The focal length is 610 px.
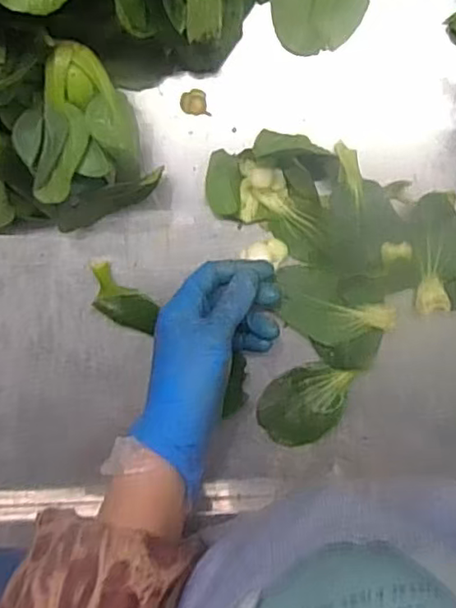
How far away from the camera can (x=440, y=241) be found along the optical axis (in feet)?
1.42

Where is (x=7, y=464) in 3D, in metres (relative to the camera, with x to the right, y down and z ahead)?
(-0.152, 0.107, 0.478)

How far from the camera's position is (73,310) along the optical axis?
460mm

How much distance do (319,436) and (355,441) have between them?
0.090 feet

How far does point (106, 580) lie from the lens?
1.171 feet

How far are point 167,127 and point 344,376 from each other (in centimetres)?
22.3

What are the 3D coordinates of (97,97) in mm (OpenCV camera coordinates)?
(-80, -127, 367)

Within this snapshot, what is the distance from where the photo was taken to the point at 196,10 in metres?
0.34

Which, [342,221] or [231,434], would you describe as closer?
[342,221]

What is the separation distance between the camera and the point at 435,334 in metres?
0.45

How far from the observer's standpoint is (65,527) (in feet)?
1.22

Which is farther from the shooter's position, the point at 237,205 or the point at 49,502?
the point at 49,502

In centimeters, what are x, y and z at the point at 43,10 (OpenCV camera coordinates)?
(-9.7, -15.3, 30.6)

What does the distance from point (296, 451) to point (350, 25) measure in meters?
0.32

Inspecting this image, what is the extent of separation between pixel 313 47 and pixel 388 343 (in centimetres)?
22.4

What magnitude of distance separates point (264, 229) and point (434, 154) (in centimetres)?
13.9

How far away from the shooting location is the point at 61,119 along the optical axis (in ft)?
1.20

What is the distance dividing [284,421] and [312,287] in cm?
10.0

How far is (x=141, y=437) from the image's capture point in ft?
1.27

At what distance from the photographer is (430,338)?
1.473ft
